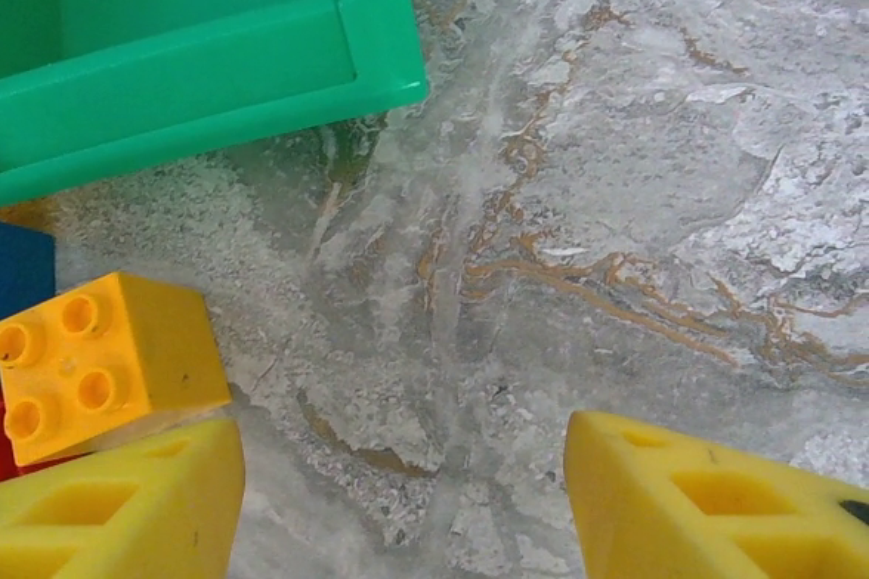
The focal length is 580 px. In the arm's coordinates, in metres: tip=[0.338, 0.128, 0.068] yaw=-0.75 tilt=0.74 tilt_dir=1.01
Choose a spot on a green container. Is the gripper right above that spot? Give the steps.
Green container: at (124, 21)
Where the gripper would land: (440, 426)
Error right in the image: about -0.094 m
Error up in the image: about 0.123 m
Image right, in the arm's axes = (cos(yaw), sin(yaw)) = (cos(-0.75), sin(-0.75)) = (0.732, -0.682)
Image up, in the arm's axes = (-sin(yaw), cos(yaw)) = (0.682, 0.732)
Move = error right * image right + error up * image up = -0.094 * (0.732, -0.682) + 0.123 * (0.682, 0.732) = (0.015, 0.154) m
Goal = tip + move = (0.338, 0.128) + (0.015, 0.154) = (0.353, 0.282) m
Distance to move = sqrt(0.015^2 + 0.154^2) = 0.155 m
Lined up (within 0.02 m)? 0.155 >= 0.02, so no
